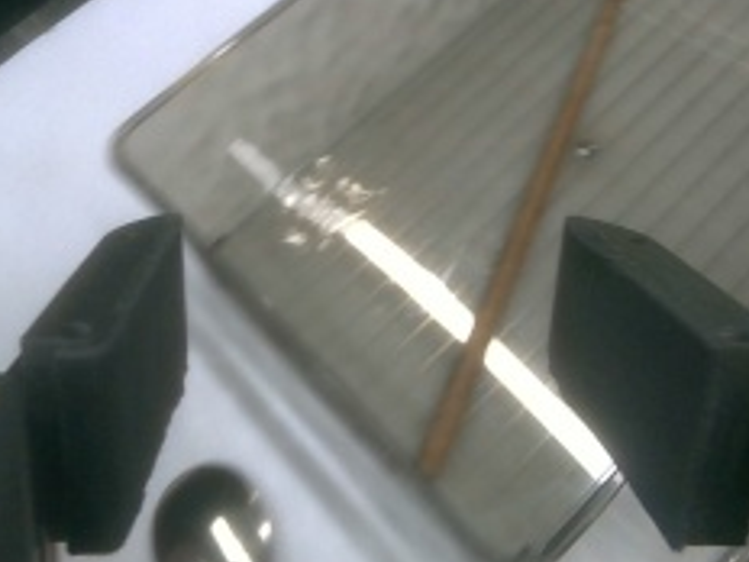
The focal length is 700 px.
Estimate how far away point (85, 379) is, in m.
0.060
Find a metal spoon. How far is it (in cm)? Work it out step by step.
Location: (214, 528)
Endpoints: (156, 534), (269, 534)
Size in the image = 269 − 156 = 113 px
True size ≈ 3.6 cm
Depth = focal length × true size ÷ size in the image = 700 × 3.6 ÷ 113 = 22.3 cm
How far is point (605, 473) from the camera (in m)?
0.203
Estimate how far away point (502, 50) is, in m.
0.283
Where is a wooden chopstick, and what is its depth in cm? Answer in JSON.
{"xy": [447, 424], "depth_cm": 21.8}
